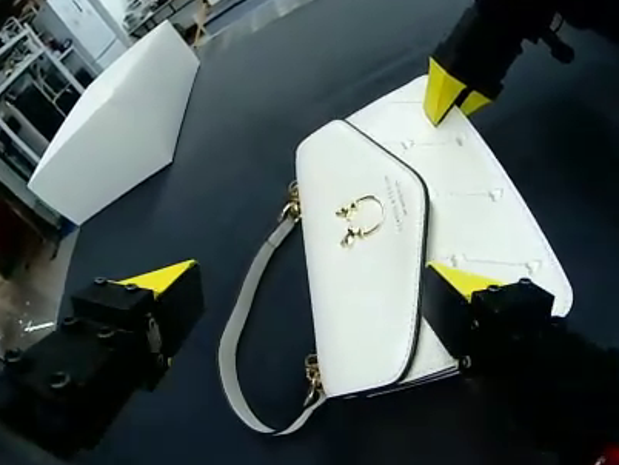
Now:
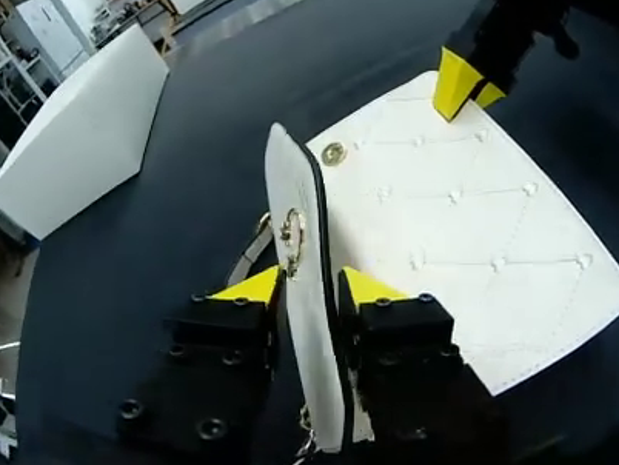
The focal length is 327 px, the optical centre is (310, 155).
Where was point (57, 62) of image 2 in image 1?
[91, 51]
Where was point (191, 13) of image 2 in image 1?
[221, 3]
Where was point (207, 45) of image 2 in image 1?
[235, 38]
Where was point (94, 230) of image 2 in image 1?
[130, 215]
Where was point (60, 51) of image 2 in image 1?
[93, 41]
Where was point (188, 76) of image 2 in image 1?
[218, 69]
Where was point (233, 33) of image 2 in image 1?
[260, 26]
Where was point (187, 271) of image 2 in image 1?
[213, 253]
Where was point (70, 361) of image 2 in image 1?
hidden
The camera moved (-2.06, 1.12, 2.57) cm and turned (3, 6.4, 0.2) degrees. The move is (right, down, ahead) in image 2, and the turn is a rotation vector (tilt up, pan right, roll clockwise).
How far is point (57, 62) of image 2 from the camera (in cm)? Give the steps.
Match in image 1: (91, 51)
Lens distortion: too large to triangulate
Estimated depth ≈ 307.1 cm
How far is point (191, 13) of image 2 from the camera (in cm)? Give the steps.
Match in image 1: (221, 3)
Lens distortion: too large to triangulate
Estimated depth ≈ 119.6 cm
